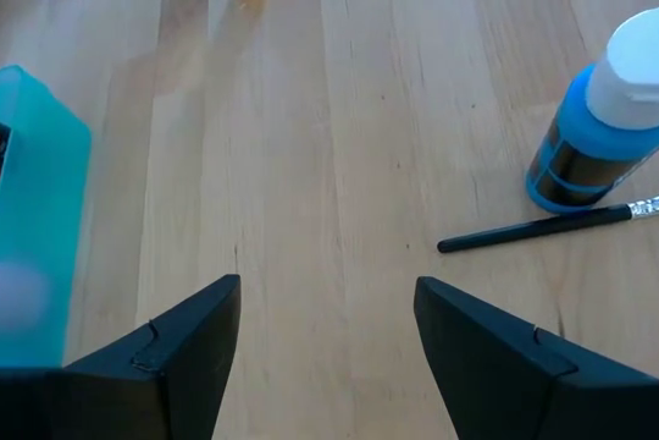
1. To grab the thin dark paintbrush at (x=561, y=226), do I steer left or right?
right
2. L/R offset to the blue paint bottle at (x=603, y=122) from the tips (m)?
0.089 meters to the right
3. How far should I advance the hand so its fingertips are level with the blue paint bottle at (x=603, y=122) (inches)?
1.2 inches
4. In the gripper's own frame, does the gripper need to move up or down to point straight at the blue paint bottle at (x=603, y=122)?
up
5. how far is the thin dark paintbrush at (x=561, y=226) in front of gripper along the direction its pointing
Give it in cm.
7.7 centimeters
